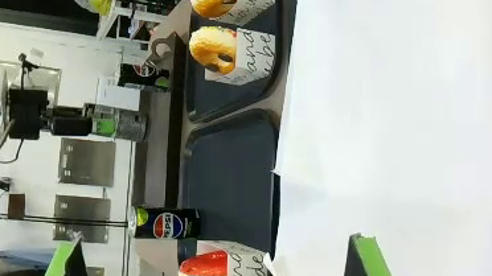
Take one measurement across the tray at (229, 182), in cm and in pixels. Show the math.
True size ≈ 17.2 cm
Edges: (230, 118), (230, 239)
Size in the image = 239 − 118 = 121 px
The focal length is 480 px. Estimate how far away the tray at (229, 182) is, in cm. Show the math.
Depth = focal length × true size / size in the image = 480 × 17.2 / 121 = 68.2 cm
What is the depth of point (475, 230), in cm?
26.7
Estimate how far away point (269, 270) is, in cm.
51.3
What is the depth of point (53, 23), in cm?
362.6
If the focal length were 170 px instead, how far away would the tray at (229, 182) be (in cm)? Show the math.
Depth = focal length × true size / size in the image = 170 × 17.2 / 121 = 24.2 cm
